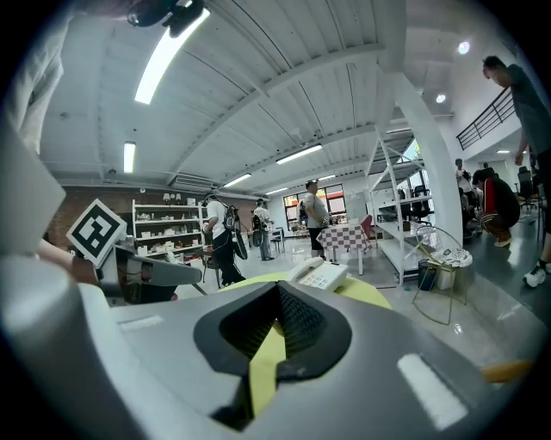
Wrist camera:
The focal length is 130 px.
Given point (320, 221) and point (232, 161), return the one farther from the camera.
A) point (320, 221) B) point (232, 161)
B

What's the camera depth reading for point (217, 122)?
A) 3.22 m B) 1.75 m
B

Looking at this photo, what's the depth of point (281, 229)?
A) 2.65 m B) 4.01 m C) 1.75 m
B

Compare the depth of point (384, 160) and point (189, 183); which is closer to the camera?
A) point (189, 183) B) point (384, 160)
B

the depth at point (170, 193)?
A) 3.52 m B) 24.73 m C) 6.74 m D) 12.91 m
A

